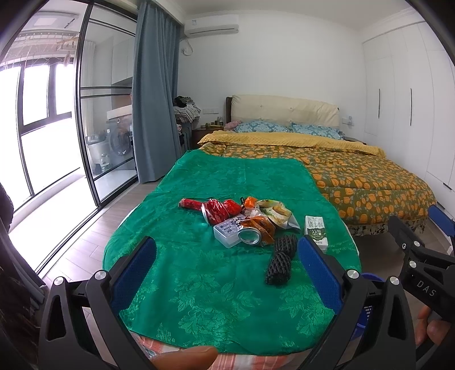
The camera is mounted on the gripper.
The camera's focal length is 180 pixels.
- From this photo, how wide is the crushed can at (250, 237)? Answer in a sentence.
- My estimate is 5.4 centimetres.
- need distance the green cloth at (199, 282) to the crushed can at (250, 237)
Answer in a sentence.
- I'd say 14.8 centimetres.
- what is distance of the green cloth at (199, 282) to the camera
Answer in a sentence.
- That's 29.9 centimetres.
